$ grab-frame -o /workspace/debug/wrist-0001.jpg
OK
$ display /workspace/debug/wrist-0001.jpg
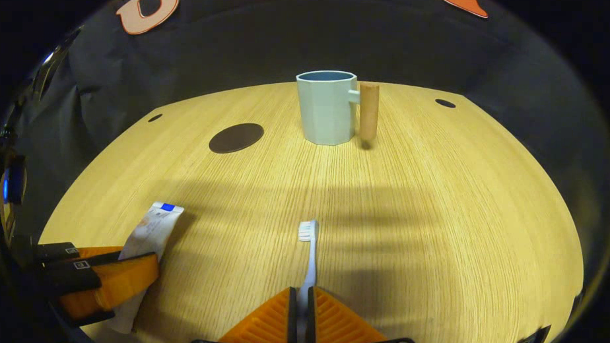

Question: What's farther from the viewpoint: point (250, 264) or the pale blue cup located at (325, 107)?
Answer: the pale blue cup located at (325, 107)

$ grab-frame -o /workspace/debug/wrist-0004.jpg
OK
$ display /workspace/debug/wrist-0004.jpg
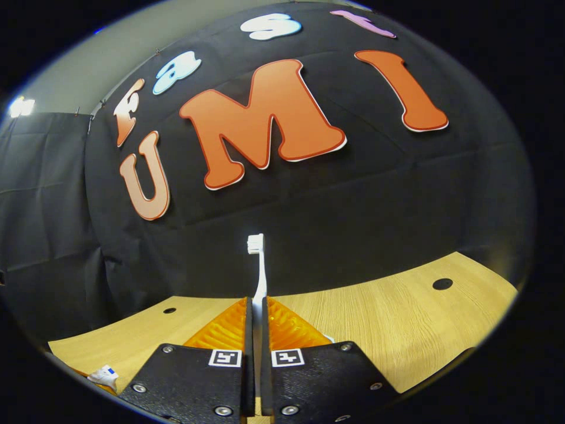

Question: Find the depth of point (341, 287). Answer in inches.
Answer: 19.2 in

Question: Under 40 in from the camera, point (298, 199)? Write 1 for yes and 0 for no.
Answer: 1

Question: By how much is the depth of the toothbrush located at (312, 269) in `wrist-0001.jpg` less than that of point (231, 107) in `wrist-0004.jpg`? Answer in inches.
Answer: 9.4 in

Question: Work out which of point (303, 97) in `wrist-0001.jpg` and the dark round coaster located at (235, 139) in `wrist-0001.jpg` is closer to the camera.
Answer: point (303, 97) in `wrist-0001.jpg`

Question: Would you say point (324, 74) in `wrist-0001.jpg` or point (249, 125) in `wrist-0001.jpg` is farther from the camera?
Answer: point (249, 125) in `wrist-0001.jpg`

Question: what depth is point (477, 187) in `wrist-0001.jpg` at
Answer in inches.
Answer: 8.4 in

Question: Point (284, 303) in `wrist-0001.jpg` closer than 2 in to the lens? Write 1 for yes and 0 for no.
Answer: 0

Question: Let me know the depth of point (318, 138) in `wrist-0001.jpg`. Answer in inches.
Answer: 11.5 in

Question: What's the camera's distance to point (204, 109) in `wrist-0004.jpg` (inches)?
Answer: 16.0 in

